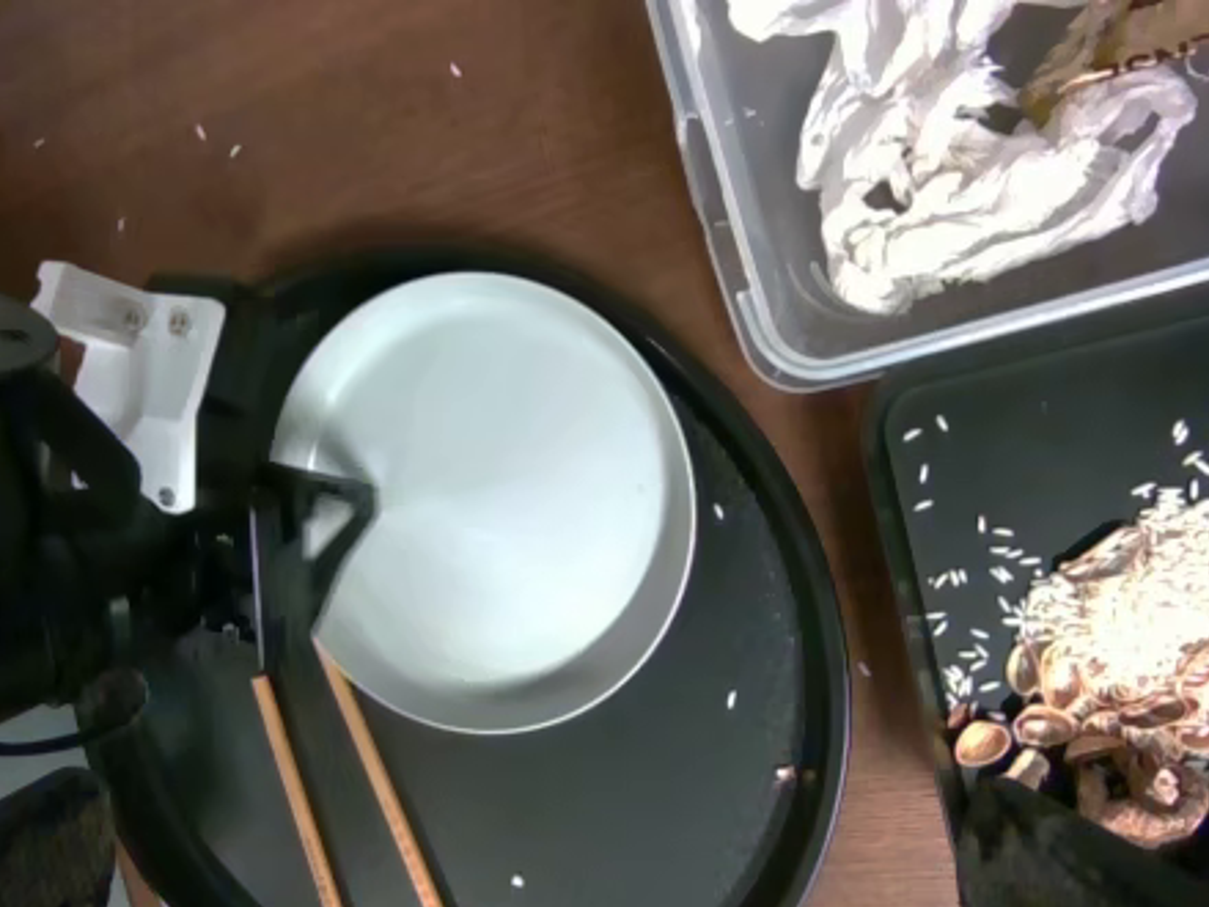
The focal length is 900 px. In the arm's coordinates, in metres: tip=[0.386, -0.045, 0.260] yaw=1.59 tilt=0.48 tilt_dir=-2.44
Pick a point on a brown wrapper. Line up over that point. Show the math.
Brown wrapper: pixel (1108, 56)
Where the gripper would land: (745, 542)
Gap right in the picture ≈ 0.110 m
Gap up in the picture ≈ 0.158 m
Picture right, in the arm's axes = (cos(yaw), sin(yaw)) = (cos(1.59), sin(1.59)) = (-0.019, 1.000)
Picture up, in the arm's axes = (-sin(yaw), cos(yaw)) = (-1.000, -0.019)
Move = gap right × picture right + gap up × picture up = 0.110 × (-0.019, 1.000) + 0.158 × (-1.000, -0.019) = (-0.160, 0.107) m
Target = tip + move = (0.386, -0.045) + (-0.160, 0.107) = (0.226, 0.062) m
Length of the move = √((-0.160)² + 0.107²) = 0.192 m
Lined up already (within 0.02 m)? 0.192 ≥ 0.02, so no
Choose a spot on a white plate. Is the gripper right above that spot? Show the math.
White plate: pixel (473, 397)
Where the gripper would land: (745, 542)
Gap right in the picture ≈ -0.111 m
Gap up in the picture ≈ 0.057 m
Picture right, in the arm's axes = (cos(yaw), sin(yaw)) = (cos(1.59), sin(1.59)) = (-0.019, 1.000)
Picture up, in the arm's axes = (-sin(yaw), cos(yaw)) = (-1.000, -0.019)
Move = gap right × picture right + gap up × picture up = -0.111 × (-0.019, 1.000) + 0.057 × (-1.000, -0.019) = (-0.055, -0.112) m
Target = tip + move = (0.386, -0.045) + (-0.055, -0.112) = (0.331, -0.157) m
Length of the move = √((-0.055)² + (-0.112)²) = 0.125 m
Lined up (within 0.02 m)? 0.125 ≥ 0.02, so no
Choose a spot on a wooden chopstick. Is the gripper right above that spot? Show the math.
Wooden chopstick: pixel (333, 674)
Where the gripper would land: (745, 542)
Gap right in the picture ≈ -0.181 m
Gap up in the picture ≈ -0.069 m
Picture right, in the arm's axes = (cos(yaw), sin(yaw)) = (cos(1.59), sin(1.59)) = (-0.019, 1.000)
Picture up, in the arm's axes = (-sin(yaw), cos(yaw)) = (-1.000, -0.019)
Move = gap right × picture right + gap up × picture up = -0.181 × (-0.019, 1.000) + (-0.069) × (-1.000, -0.019) = (0.072, -0.180) m
Target = tip + move = (0.386, -0.045) + (0.072, -0.180) = (0.458, -0.225) m
Length of the move = √(0.072² + (-0.180)²) = 0.194 m
Lined up (within 0.02 m)? 0.194 ≥ 0.02, so no
